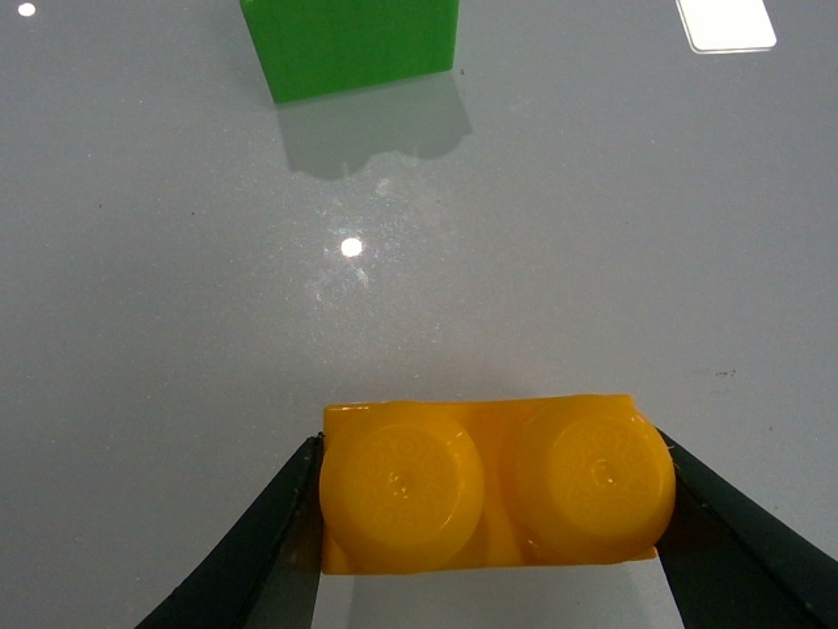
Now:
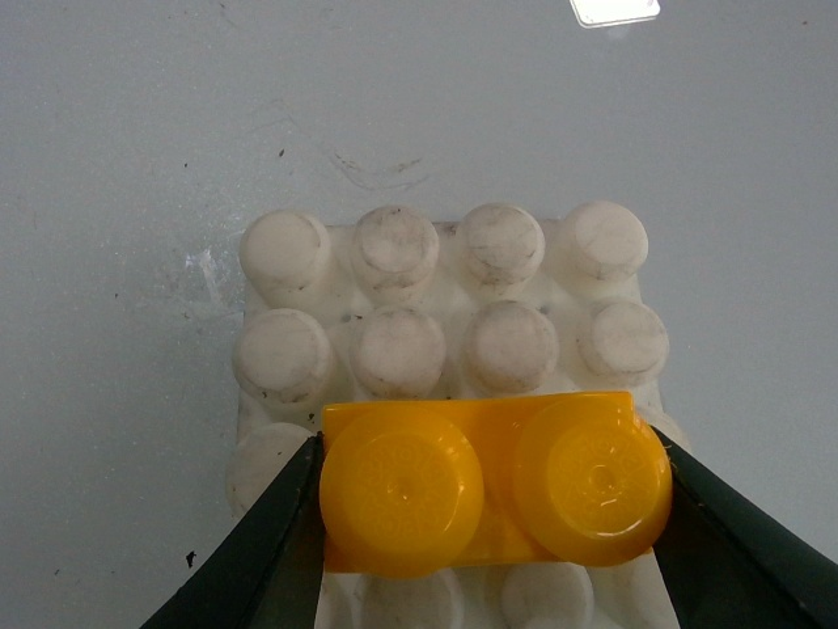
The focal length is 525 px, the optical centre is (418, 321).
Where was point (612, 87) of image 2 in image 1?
out of view
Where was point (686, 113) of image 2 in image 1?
out of view
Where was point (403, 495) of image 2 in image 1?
moved
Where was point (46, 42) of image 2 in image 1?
out of view
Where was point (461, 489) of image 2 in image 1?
moved
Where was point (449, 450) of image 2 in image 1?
moved
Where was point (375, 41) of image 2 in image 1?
out of view
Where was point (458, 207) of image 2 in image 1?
out of view
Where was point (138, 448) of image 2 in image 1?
out of view
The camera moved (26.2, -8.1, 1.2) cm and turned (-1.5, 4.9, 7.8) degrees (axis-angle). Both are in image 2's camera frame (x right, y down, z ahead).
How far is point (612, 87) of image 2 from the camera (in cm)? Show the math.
Same point in image 1: out of view, so can't triangulate
Estimated depth: about 22.3 cm
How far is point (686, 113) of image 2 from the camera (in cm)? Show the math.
Same point in image 1: out of view, so can't triangulate
Estimated depth: about 22.1 cm
